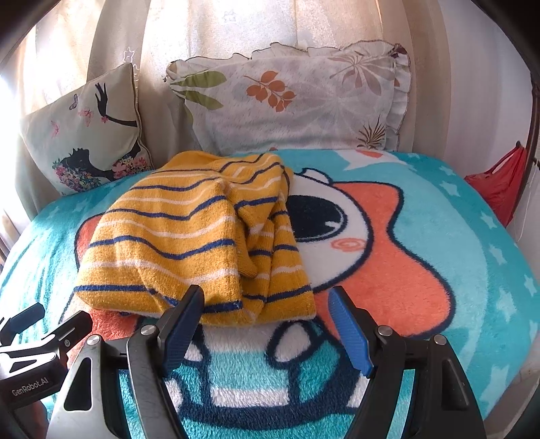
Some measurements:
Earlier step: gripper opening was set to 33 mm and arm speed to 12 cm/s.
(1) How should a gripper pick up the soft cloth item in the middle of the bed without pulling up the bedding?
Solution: Pinch a raised fold of the cloth gently and lift slowly, keeping the fingertips clear of the bedding beneath.
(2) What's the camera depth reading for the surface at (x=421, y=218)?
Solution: about 22.6cm
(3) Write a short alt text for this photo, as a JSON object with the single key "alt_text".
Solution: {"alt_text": "A robot gripper above a bed with a folded striped cloth and two patterned pillows"}
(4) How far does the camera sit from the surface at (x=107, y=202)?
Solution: about 31.4cm
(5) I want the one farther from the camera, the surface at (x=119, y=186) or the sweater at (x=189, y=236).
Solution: the surface at (x=119, y=186)
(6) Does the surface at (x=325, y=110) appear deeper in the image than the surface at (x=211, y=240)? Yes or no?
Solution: yes
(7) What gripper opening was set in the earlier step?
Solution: The gripper opening was set to 33 mm.
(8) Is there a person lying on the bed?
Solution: No, nobody is there.
